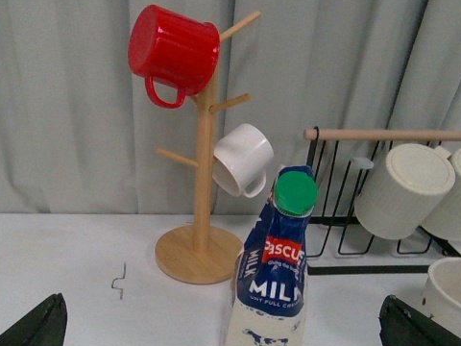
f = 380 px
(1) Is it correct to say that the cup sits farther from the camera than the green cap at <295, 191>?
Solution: yes
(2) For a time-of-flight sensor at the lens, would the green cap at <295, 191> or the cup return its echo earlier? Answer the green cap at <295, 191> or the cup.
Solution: the green cap
